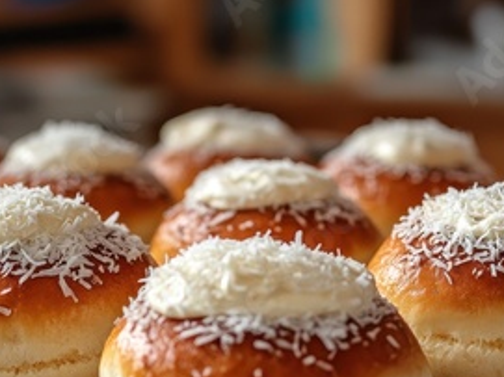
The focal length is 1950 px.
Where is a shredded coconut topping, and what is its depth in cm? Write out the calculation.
Location: (265, 299)
Opposite edges: (142, 288), (395, 311)
Span in the image = sqrt((395 - 142)^2 + (311 - 288)^2) = 254 px
Real span ≈ 7.6 cm
Distance = focal length * real span / span in the image = 1950 * 7.6 / 254 = 58.3 cm
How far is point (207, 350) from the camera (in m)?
0.572
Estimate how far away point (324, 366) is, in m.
0.569
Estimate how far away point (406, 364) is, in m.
0.590
